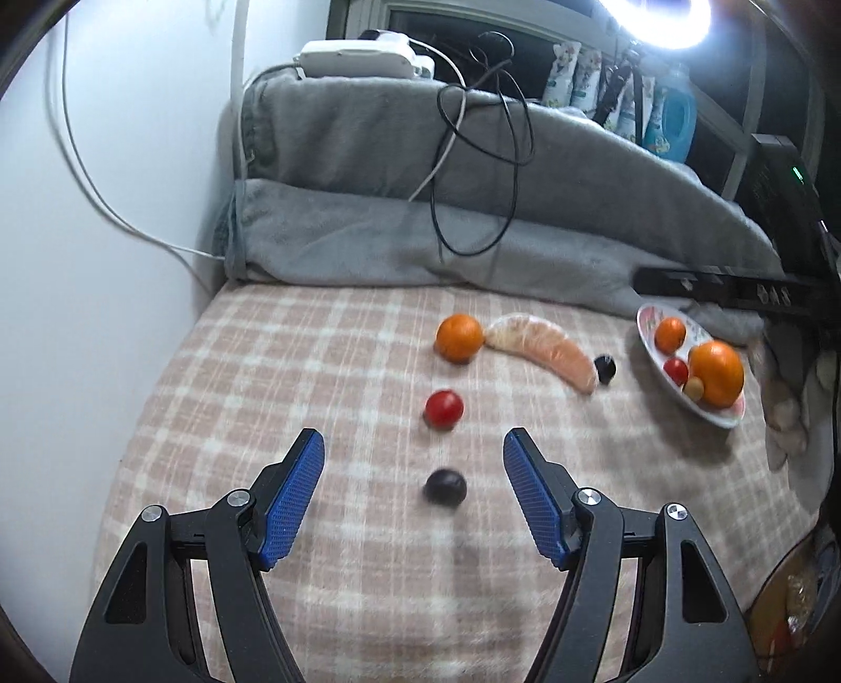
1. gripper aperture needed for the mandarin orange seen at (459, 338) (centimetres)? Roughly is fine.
4 cm
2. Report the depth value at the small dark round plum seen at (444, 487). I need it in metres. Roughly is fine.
0.17 m
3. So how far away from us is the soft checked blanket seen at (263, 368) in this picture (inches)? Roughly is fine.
9 in
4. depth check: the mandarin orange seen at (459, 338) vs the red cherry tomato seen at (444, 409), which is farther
The mandarin orange
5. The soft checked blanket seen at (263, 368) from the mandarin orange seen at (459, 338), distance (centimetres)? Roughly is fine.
15 cm
